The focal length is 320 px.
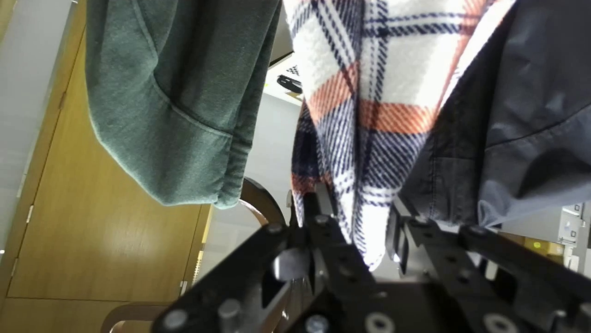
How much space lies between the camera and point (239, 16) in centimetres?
21.9

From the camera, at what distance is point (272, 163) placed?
248.5cm

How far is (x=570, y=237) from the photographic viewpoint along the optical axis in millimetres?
3307

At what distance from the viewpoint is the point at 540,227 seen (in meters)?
3.413

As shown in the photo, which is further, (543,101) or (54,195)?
(54,195)

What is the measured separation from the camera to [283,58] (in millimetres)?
1762

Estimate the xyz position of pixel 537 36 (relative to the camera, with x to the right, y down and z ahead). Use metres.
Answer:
(0.156, -0.082, 0.200)

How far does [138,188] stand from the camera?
6.574 ft

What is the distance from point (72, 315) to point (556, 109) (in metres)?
2.384

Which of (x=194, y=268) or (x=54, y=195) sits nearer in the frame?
(x=54, y=195)

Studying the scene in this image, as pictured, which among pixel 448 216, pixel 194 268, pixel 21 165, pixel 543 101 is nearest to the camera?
pixel 543 101

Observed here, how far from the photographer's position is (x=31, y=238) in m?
1.767

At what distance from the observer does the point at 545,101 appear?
20.0cm

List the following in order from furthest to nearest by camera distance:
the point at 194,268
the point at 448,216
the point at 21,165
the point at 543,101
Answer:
the point at 194,268 → the point at 21,165 → the point at 448,216 → the point at 543,101

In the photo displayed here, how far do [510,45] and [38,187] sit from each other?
7.287 feet

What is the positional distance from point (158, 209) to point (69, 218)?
1.569ft

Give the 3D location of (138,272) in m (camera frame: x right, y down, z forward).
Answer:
(-0.967, 0.675, 2.005)

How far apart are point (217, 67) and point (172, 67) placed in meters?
0.037

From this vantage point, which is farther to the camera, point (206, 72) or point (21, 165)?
point (21, 165)

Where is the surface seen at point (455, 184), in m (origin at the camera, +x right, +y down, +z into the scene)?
(0.133, 0.015, 0.255)

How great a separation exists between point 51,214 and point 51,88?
2.358 feet

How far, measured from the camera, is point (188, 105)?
223 millimetres

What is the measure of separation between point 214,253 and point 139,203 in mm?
640
